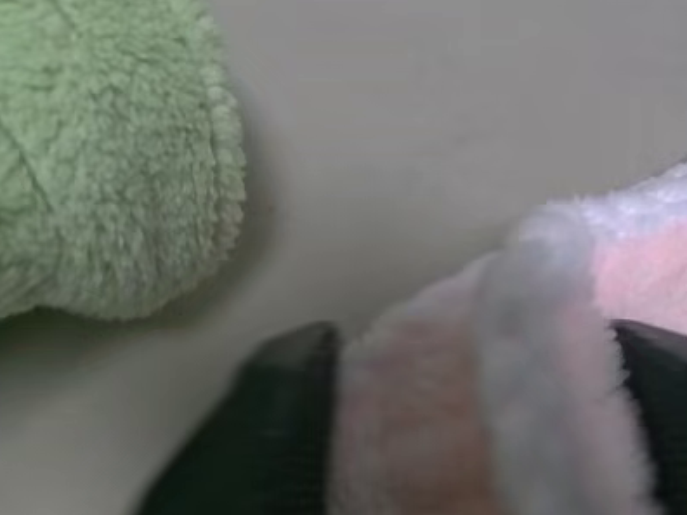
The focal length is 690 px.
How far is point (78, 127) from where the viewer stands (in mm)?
86

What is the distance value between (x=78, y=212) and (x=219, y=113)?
2.4 cm

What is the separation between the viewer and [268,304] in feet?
0.368

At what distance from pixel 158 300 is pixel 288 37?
80 millimetres

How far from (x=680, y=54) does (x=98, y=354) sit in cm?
13.8

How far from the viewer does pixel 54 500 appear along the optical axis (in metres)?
0.095

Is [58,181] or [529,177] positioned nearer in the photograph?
[58,181]

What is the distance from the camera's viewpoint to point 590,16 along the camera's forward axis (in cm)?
16.5

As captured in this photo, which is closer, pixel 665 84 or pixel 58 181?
pixel 58 181

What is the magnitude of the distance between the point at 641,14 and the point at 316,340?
0.124m

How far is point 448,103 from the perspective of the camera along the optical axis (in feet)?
0.475

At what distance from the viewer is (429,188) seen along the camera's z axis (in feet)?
0.422

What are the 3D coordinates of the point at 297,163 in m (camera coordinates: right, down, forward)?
(-0.009, -0.018, 0.135)

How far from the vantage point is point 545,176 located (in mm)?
128

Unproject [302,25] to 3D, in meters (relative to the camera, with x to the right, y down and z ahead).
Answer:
(-0.009, -0.054, 0.162)

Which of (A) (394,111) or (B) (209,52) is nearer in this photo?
(B) (209,52)

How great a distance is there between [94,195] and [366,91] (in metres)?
0.076

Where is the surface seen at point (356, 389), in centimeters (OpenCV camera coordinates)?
(0.2, 2.0, 10.5)

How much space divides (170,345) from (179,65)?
0.042 meters

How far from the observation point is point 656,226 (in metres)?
0.118

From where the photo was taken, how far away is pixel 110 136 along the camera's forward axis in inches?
3.50
